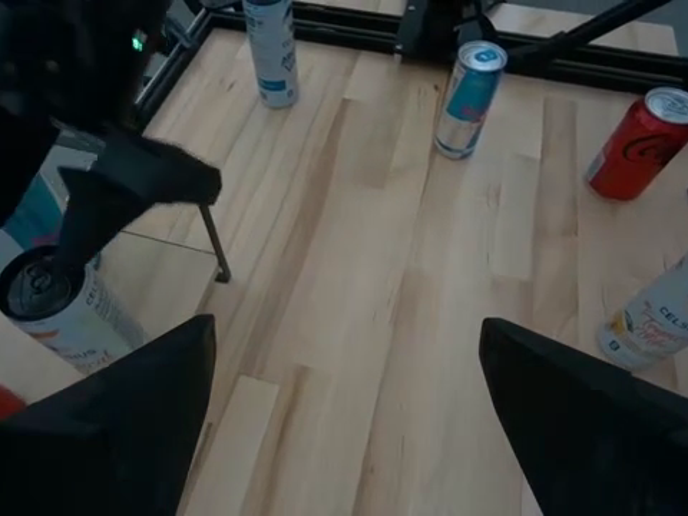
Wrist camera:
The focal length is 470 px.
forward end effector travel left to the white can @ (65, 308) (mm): 155
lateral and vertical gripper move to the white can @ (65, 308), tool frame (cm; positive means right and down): (-16.3, 6.6)
